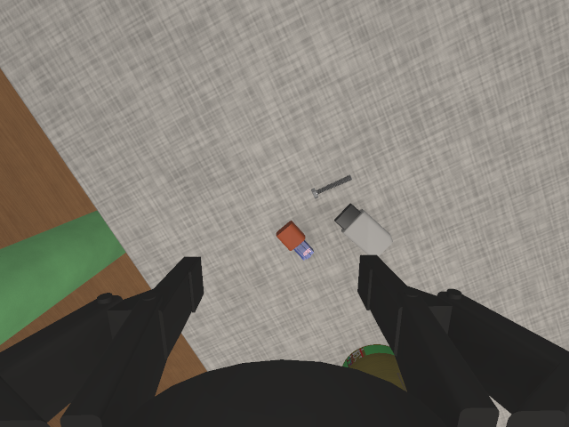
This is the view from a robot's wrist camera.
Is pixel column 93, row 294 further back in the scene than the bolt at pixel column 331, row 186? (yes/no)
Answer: Yes.
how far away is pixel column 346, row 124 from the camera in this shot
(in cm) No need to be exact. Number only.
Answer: 23
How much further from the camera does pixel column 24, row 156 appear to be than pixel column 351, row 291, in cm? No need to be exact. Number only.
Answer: 70
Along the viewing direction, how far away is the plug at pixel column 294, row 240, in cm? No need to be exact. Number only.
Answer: 24
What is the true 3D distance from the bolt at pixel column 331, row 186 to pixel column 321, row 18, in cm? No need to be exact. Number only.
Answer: 12
